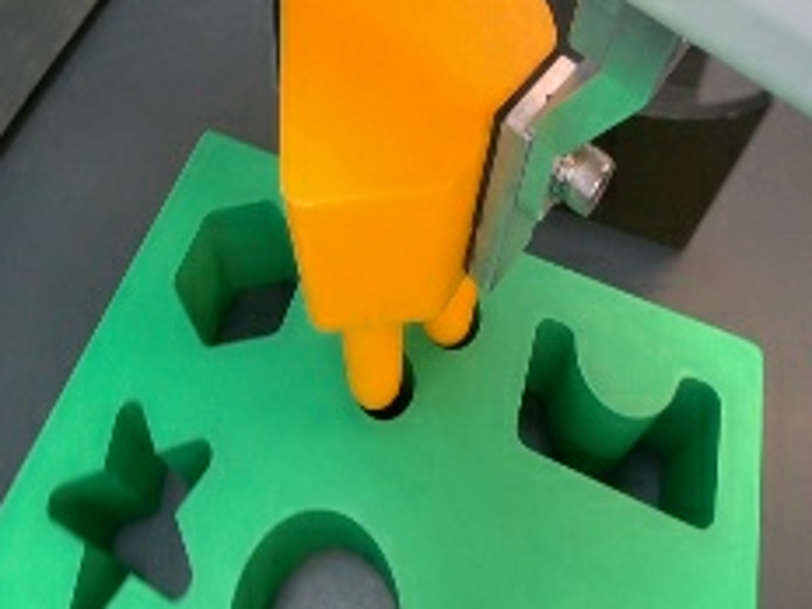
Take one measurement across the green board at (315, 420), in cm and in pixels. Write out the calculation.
True span ≈ 24.5 cm
Endpoints: (50, 420), (757, 420)
Span in pixels = 757 − 50 = 707 px
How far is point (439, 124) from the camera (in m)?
0.110
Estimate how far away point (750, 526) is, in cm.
16.7
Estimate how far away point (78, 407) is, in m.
0.200
